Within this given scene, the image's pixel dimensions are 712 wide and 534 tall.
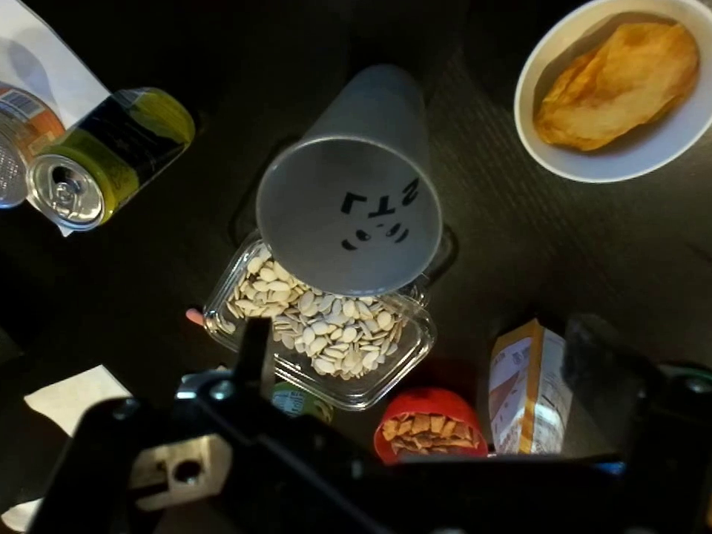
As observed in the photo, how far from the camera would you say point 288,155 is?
10.39 inches

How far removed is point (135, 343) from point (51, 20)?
360mm

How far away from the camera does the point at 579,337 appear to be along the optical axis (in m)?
0.157

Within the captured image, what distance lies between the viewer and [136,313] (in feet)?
1.991

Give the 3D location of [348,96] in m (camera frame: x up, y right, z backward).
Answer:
(0.104, -0.005, -0.332)

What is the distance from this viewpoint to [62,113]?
1.543ft

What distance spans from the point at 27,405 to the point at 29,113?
0.493 meters

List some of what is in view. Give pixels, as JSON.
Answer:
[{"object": "low see-through container", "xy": [410, 354]}]

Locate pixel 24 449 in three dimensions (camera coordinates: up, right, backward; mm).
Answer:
(-289, -527, -829)

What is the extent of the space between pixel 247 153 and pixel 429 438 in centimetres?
35.9

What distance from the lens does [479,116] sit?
41.7 cm

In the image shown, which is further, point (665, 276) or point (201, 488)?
point (665, 276)

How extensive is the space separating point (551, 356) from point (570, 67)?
0.772 ft

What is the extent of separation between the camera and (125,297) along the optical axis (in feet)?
1.949

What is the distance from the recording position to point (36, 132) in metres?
0.449

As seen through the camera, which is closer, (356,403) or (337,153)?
(337,153)

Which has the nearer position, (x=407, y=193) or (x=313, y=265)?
(x=313, y=265)

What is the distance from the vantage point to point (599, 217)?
1.473 feet
